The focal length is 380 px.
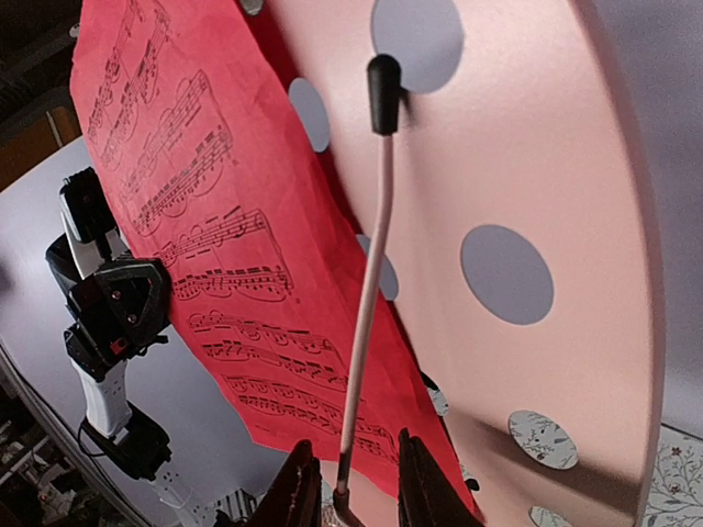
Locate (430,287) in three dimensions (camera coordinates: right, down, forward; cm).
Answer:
(1.7, 0.6, 8.0)

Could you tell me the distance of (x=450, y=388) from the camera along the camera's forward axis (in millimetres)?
94

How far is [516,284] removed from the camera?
0.202 feet

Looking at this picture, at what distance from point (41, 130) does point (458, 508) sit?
289.1 centimetres

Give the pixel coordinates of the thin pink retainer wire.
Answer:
(368, 276)

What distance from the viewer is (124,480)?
709 millimetres

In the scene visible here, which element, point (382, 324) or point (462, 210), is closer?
point (462, 210)

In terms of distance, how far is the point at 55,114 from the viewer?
184.8 centimetres

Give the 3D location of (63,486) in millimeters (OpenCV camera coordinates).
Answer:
(-1151, 897, 985)

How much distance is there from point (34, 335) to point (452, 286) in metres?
0.924

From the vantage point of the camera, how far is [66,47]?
1.700 m

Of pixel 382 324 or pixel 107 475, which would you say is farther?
pixel 107 475

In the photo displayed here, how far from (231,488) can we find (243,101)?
1.024 m

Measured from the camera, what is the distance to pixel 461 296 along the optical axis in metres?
0.074

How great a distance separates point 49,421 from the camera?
0.614m

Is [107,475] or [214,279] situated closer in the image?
[214,279]

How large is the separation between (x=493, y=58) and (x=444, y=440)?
107 millimetres

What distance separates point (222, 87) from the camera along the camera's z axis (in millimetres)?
92
